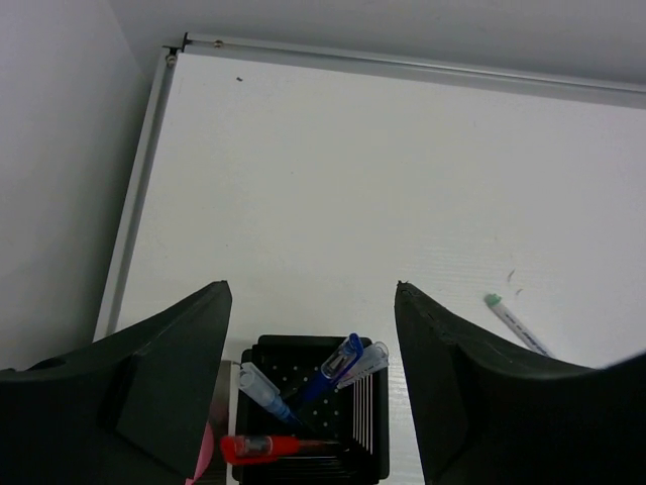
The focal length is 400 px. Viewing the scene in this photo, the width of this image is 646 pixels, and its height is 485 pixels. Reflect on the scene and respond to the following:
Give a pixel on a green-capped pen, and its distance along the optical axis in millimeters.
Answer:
(513, 320), 354 millimeters

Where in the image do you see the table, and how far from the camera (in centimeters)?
[354, 181], 39.1 centimeters

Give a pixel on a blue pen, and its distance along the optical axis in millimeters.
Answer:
[340,364], 231 millimeters

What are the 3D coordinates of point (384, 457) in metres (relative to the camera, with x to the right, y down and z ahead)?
(0.032, 0.119, 0.218)

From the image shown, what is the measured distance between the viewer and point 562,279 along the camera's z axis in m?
0.38

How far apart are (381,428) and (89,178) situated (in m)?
0.40

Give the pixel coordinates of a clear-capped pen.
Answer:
(261, 387)

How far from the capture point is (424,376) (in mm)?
107

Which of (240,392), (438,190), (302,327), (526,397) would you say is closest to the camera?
(526,397)

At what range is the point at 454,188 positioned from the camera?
0.40 m

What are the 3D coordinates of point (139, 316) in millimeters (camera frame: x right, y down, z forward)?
(-157, 62, 331)

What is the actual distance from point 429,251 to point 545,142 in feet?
0.62

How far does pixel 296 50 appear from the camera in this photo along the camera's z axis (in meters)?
0.46

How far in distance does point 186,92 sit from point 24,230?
0.20 m

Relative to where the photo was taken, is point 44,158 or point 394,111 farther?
point 394,111

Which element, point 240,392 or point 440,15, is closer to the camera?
point 240,392

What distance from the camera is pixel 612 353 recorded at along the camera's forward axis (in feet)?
1.18

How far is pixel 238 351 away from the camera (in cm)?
32.9

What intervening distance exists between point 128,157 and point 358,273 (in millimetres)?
353

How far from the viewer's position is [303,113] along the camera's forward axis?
410 mm

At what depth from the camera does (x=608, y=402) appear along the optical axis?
4.2cm

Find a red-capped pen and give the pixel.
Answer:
(263, 447)

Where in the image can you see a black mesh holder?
[303,343]
